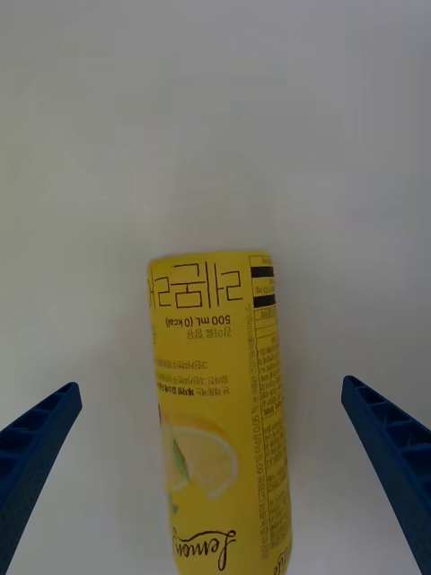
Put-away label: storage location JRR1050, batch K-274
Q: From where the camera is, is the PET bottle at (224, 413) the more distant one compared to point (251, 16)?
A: no
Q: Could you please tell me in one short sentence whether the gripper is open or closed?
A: The gripper is open.
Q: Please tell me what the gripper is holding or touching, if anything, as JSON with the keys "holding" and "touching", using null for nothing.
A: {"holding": null, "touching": null}
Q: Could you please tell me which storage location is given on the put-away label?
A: JRR1050
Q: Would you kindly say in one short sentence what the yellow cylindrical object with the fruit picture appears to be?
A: It appears to be a bottle of lemon-flavoured drink with a yellow label.
